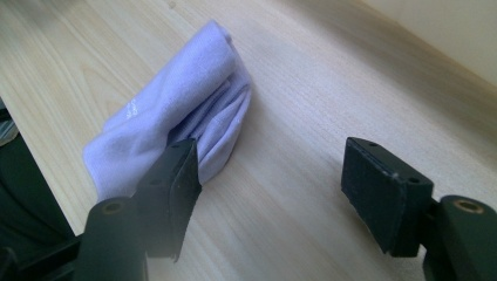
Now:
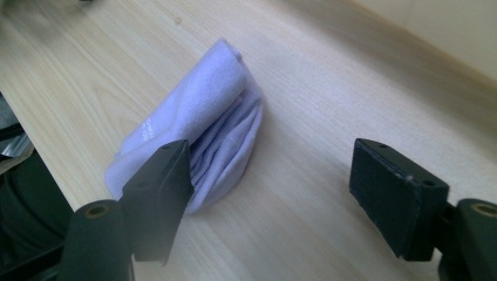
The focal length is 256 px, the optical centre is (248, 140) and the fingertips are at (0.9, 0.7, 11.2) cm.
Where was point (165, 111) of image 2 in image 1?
[151, 91]
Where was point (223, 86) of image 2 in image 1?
[210, 66]
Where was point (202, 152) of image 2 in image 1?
[186, 136]
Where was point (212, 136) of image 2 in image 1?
[198, 120]
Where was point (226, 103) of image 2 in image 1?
[213, 85]
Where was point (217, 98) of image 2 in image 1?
[203, 79]
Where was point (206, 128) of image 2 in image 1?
[191, 110]
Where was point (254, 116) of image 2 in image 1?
[242, 101]
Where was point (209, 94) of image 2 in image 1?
[195, 74]
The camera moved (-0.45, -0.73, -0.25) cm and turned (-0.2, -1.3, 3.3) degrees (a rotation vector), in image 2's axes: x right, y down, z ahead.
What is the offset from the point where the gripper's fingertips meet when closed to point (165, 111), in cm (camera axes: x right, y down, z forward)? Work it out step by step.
Match in image 1: (151, 91)
Lens distortion: small
Corrected for the turn = (151, 91) rotated by (0.2, 1.3, -3.3) degrees = (155, 96)
Disparity in y = 96 - 111 = -15 px
Pixels from centre = 96 - 140 = -44 px
Depth = (focal length · move down - pixels from centre · move ahead) / disparity = (256 · (-0.73) - (-44) · (-0.25)) / (-15) = (-186.88 - 11) / (-15) = -197.88 / (-15) = 13.2 cm
Right of the camera = (x - centre x) · depth / focal length = (165 - 248) · 13.2 / 256 = -4.3 cm
Down from the camera = (y - centre y) · depth / focal length = (111 - 140) · 13.2 / 256 = -1.5 cm
From the fingertips = (right, down, depth) - fingertips = (-4.3, -1.5, 13.2) - (0.9, 0.7, 11.2) = (-5.2, -2.2, 2.0) cm
Would the fingertips close on that exact spot? no
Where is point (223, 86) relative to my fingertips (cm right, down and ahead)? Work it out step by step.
Match in image 1: (210, 66)
Lens distortion: small
Corrected for the turn = (210, 66) rotated by (0.2, 1.3, -3.3) degrees = (212, 67)
Disparity in y = 67 - 86 = -19 px
Pixels from centre = 67 - 140 = -73 px
Depth = (focal length · move down - pixels from centre · move ahead) / disparity = (256 · (-0.73) - (-73) · (-0.25)) / (-19) = (-186.88 - 18.25) / (-19) = -205.13 / (-19) = 10.8 cm
Right of the camera = (x - centre x) · depth / focal length = (223 - 248) · 10.8 / 256 = -1.1 cm
Down from the camera = (y - centre y) · depth / focal length = (86 - 140) · 10.8 / 256 = -2.3 cm
From the fingertips = (right, down, depth) - fingertips = (-1.1, -2.3, 10.8) - (0.9, 0.7, 11.2) = (-2.0, -3.0, -0.4) cm
Would the fingertips close on that exact spot? no
